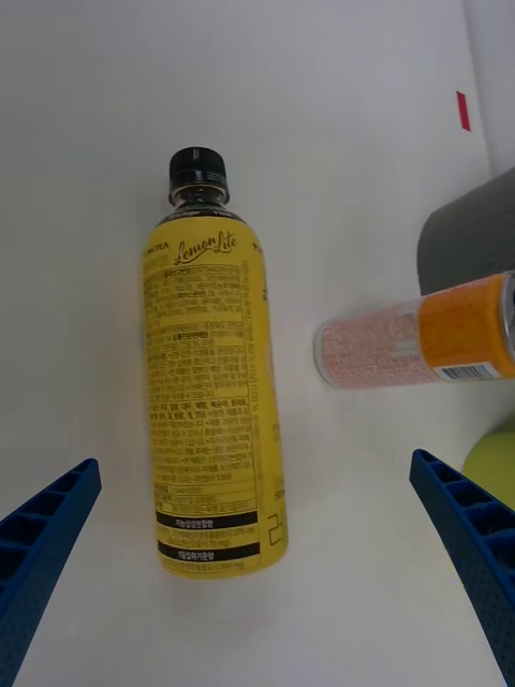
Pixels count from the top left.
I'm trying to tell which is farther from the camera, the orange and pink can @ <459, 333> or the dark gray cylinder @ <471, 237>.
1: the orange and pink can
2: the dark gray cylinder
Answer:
2: the dark gray cylinder
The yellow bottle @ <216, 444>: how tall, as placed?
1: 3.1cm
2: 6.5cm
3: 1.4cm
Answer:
2: 6.5cm
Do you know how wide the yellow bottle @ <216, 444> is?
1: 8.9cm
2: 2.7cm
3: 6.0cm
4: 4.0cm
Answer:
3: 6.0cm
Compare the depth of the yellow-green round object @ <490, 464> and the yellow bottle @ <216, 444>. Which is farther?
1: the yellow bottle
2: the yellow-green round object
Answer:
2: the yellow-green round object
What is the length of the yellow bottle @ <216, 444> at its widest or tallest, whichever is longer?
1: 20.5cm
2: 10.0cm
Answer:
1: 20.5cm
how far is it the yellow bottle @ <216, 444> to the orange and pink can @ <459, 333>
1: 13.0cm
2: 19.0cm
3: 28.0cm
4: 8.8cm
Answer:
1: 13.0cm
